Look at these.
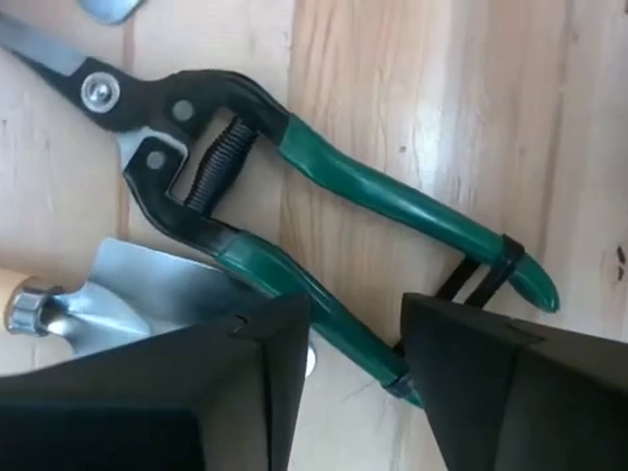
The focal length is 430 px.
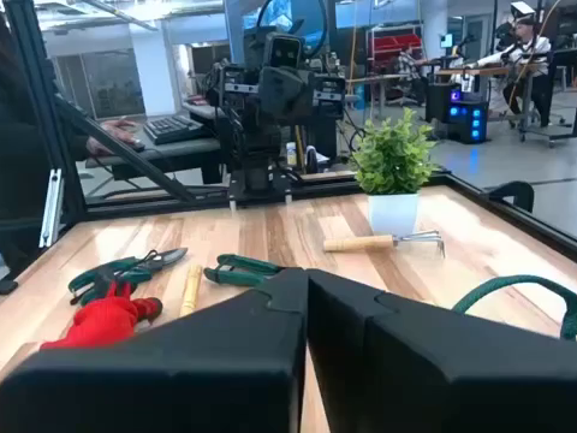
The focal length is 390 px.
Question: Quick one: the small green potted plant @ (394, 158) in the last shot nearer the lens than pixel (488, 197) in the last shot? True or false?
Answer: True

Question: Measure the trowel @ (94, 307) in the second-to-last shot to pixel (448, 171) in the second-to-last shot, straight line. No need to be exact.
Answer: 11 centimetres

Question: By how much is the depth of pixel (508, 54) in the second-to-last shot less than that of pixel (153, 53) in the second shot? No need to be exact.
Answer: 410 centimetres

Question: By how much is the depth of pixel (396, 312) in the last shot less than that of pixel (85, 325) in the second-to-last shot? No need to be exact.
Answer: 5 centimetres

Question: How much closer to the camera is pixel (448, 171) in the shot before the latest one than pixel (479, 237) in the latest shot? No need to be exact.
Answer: 43 centimetres

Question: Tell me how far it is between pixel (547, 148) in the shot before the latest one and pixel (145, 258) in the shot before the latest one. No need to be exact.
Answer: 12 centimetres

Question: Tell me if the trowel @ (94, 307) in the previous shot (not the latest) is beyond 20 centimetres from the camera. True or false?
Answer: False

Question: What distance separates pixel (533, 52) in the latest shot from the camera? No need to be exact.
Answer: 401 centimetres

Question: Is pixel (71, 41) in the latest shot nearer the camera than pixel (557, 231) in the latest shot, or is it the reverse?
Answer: Pixel (557, 231) in the latest shot

